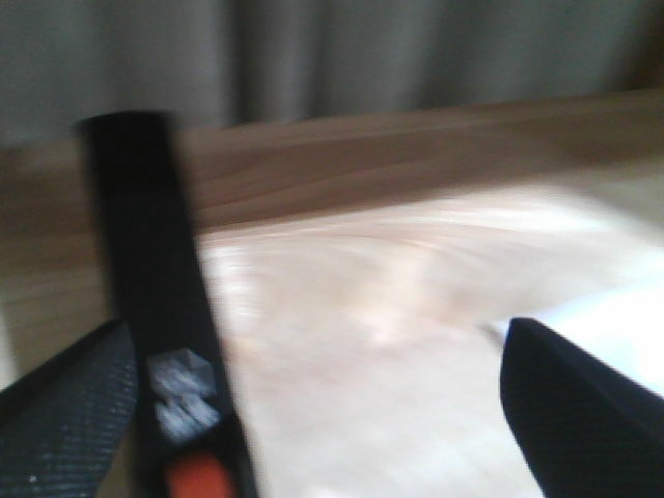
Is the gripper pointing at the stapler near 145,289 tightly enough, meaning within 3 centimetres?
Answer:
no
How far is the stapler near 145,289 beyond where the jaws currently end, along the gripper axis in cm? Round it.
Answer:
6 centimetres
